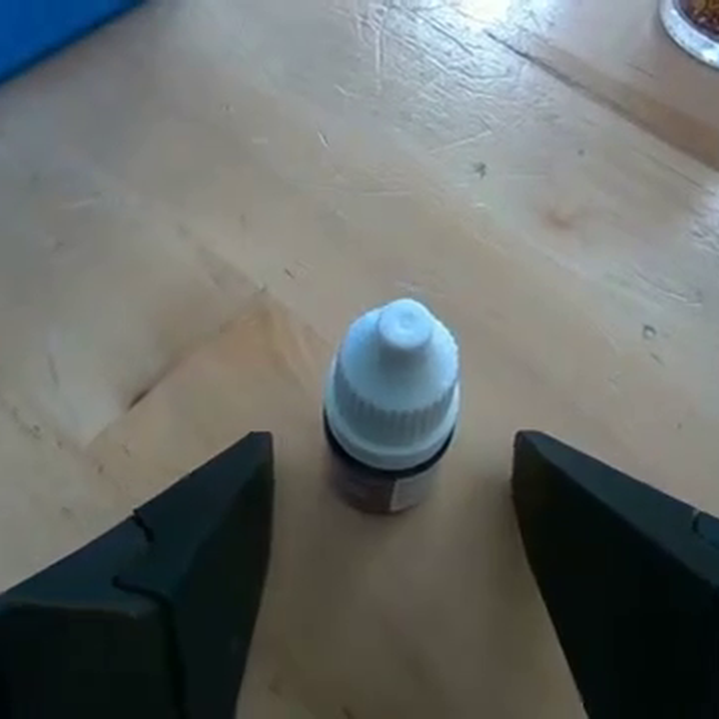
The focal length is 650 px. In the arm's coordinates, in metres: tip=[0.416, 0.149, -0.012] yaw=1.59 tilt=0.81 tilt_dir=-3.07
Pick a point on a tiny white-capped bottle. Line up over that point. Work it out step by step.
Tiny white-capped bottle: pixel (390, 406)
Spot straight below the gripper: (408, 468)
Offset right in the image ≈ -0.003 m
Offset up in the image ≈ -0.001 m
Image right, in the arm's axes = (cos(yaw), sin(yaw)) = (cos(1.59), sin(1.59)) = (-0.019, 1.000)
Image up, in the arm's axes = (-sin(yaw), cos(yaw)) = (-1.000, -0.019)
Move = offset right × image right + offset up × image up = -0.003 × (-0.019, 1.000) + (-0.001) × (-1.000, -0.019) = (0.001, -0.003) m
New position = tip + move = (0.416, 0.149) + (0.001, -0.003) = (0.417, 0.146) m
Length of the move = √(0.001² + (-0.003)²) = 0.003 m
Lined up already (within 0.02 m)? 0.003 < 0.02, so yes
